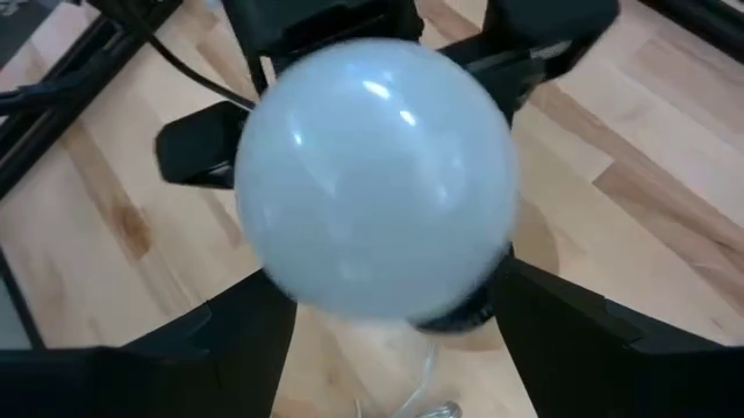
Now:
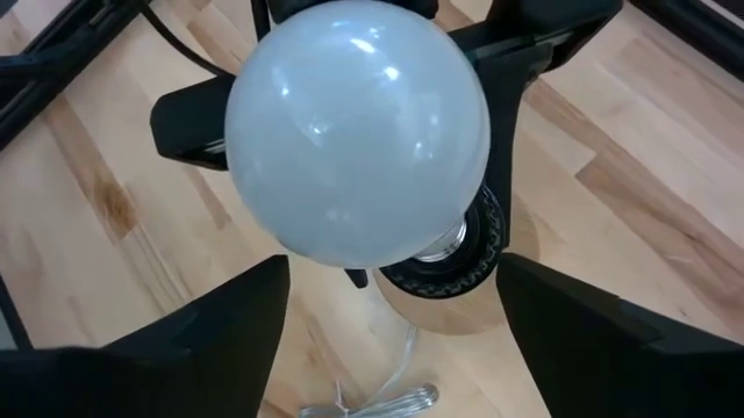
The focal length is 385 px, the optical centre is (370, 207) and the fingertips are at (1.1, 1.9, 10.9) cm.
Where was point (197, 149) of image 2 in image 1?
[200, 173]
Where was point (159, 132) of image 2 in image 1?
[164, 161]
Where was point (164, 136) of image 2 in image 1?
[168, 164]
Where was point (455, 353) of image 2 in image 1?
[477, 369]
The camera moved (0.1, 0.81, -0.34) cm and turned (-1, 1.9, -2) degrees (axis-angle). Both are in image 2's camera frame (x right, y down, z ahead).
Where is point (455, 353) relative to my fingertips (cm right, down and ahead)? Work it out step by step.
In image 1: (477, 369)
Lens distortion: small, but the shift is too small to rely on once the turn is undone
Depth ≈ 33.8 cm
Right of the camera = (x - centre x) · depth / focal length = (455 - 370) · 33.8 / 385 = 7.5 cm
Down from the camera = (y - centre y) · depth / focal length = (353 - 207) · 33.8 / 385 = 12.8 cm
Offset = (right, down, depth) - fingertips = (7.5, 12.8, 33.8) - (1.1, 1.9, 10.9) = (6.4, 10.9, 22.9) cm
Is that point where the fingertips would close? no
